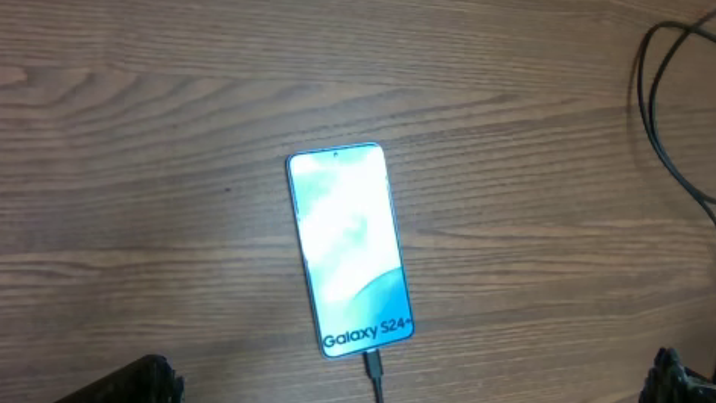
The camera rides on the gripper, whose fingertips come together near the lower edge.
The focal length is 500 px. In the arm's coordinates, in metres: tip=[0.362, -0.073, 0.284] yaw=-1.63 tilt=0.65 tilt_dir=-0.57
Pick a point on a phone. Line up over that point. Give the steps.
Phone: pixel (336, 176)
Where the gripper would land: (278, 290)
Offset right in the picture ~ 0.039 m
Offset up in the picture ~ 0.086 m
Picture right, in the arm's axes = (cos(yaw), sin(yaw)) = (cos(-1.63), sin(-1.63)) = (-0.059, -0.998)
Picture up, in the arm's axes = (-sin(yaw), cos(yaw)) = (0.998, -0.059)
Move = offset right * picture right + offset up * picture up = 0.039 * (-0.059, -0.998) + 0.086 * (0.998, -0.059) = (0.084, -0.044) m
Goal = tip + move = (0.362, -0.073) + (0.084, -0.044) = (0.446, -0.117) m
Length of the move = sqrt(0.084**2 + (-0.044)**2) = 0.095 m
Already lined up (within 0.02 m)? 0.095 >= 0.02, so no
